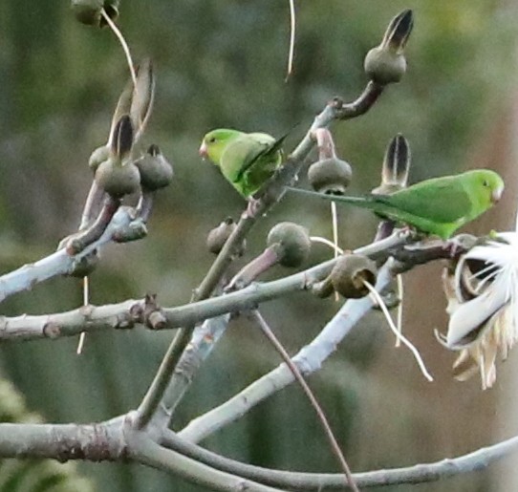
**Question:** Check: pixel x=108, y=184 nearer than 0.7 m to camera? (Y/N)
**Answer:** N.

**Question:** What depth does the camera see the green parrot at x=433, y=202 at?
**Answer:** 1.72 m.

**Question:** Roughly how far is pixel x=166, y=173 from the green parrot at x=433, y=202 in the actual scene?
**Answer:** 0.27 m.

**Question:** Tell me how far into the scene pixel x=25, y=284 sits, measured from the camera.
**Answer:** 1.77 m.

